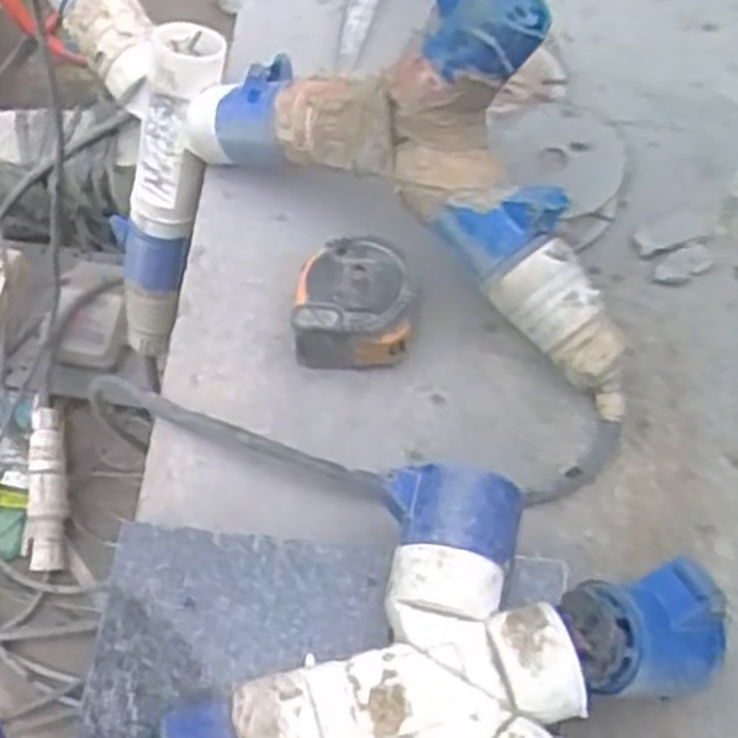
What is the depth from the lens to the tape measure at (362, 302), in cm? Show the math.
Edges: (353, 235), (353, 369)
Real size parallel to the image plane ≈ 7.6 cm
Size in the image = 369 - 235 = 134 px
Focal length ≈ 1010 px
Depth = focal length · real size / size in the image = 1010 · 7.6 / 134 = 57.3 cm
